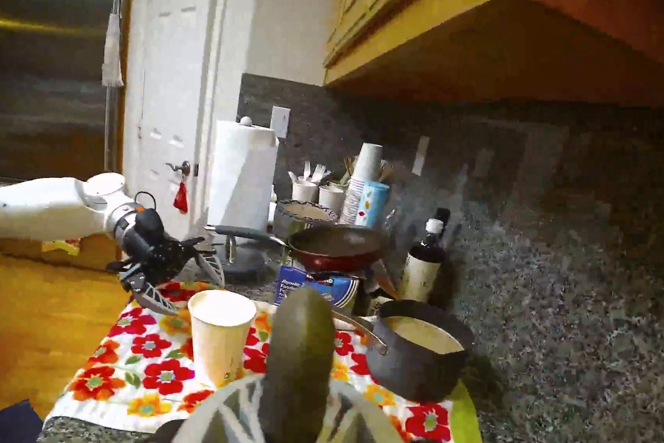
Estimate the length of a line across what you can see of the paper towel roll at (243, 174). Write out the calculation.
True size ~ 15.5 cm
Edge pixels: (211, 171), (272, 178)
Size in pixels = sqrt((272 - 211)**2 + (178 - 171)**2) = 61 px
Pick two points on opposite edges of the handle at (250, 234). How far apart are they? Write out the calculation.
True size ~ 17.3 cm
Edge pixels: (205, 226), (283, 240)
Size in pixels = sqrt((283 - 205)**2 + (240 - 226)**2) = 79 px
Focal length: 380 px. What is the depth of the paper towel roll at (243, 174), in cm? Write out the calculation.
Distance = focal length * true size / size in pixels = 380 * 15.5 / 61 = 96.6 cm
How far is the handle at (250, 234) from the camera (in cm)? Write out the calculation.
Distance = focal length * true size / size in pixels = 380 * 17.3 / 79 = 83.2 cm
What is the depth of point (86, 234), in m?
0.635
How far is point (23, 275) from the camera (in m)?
2.281
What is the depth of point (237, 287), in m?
0.768
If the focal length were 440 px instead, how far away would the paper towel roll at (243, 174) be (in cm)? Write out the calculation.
Distance = focal length * true size / size in pixels = 440 * 15.5 / 61 = 111.8 cm
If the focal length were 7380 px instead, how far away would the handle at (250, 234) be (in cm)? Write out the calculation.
Distance = focal length * true size / size in pixels = 7380 * 17.3 / 79 = 1616.1 cm
